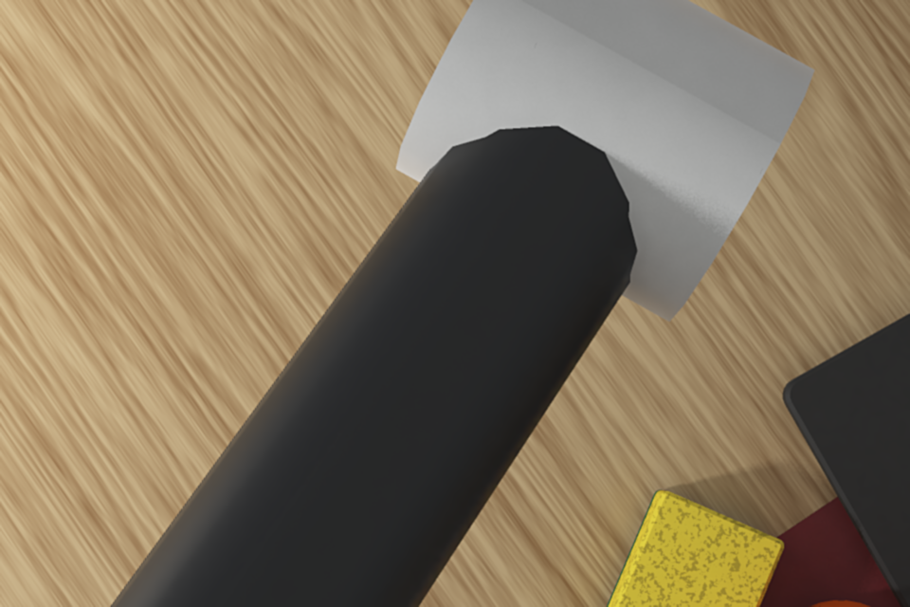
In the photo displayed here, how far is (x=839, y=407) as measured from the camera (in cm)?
91.3

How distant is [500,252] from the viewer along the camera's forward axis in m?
0.457

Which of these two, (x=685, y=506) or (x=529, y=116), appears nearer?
(x=529, y=116)

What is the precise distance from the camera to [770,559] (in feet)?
2.906

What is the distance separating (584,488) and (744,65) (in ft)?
1.551

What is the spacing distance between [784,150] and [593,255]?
0.495 meters

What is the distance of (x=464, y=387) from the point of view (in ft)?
1.460

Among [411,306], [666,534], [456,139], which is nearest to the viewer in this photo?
[411,306]

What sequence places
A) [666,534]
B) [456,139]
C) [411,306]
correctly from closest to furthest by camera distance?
[411,306], [456,139], [666,534]

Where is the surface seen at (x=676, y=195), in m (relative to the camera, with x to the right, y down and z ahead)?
(0.059, -0.029, 0.472)

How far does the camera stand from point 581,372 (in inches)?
36.56

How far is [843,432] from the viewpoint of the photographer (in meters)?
0.912

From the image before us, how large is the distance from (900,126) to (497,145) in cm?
52.0

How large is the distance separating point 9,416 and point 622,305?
0.325m

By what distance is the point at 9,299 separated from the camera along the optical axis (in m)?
0.931

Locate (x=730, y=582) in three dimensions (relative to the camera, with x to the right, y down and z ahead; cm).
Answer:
(13.7, 13.9, 88.5)

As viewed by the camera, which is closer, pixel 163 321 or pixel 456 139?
pixel 456 139

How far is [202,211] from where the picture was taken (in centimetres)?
93.5

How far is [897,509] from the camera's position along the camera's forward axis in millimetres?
909

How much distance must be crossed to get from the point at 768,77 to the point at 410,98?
0.477 metres

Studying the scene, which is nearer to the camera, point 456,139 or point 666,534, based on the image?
point 456,139

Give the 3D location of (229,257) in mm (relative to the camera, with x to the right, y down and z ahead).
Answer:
(-118, -24, 933)

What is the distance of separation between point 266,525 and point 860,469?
549 millimetres
